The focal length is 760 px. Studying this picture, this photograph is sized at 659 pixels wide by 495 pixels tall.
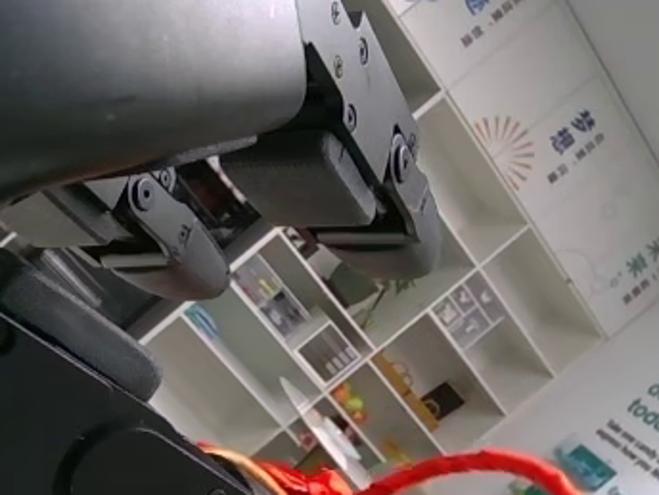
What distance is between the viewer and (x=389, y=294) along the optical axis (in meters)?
4.278

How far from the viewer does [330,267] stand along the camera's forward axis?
4219 millimetres

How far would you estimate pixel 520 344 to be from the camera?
4246 millimetres

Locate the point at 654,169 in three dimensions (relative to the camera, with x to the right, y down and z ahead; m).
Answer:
(1.667, -0.392, 4.007)

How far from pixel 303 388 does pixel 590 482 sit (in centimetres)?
153.8

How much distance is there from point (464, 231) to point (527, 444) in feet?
3.835

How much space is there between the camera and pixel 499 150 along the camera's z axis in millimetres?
3804

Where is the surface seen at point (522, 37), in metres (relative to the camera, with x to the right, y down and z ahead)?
(0.911, -0.989, 3.737)

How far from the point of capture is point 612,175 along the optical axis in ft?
12.986

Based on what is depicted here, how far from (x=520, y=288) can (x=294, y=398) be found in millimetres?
1482

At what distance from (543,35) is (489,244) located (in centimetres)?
106.0

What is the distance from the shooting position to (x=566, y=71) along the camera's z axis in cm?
381.4

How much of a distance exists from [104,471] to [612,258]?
421.8cm

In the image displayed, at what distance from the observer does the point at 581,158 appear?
153.81 inches

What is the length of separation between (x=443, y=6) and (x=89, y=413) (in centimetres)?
374.9

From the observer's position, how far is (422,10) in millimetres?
3610

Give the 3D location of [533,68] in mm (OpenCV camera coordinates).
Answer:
(977, -854, 3772)

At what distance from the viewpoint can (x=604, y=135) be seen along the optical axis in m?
3.914
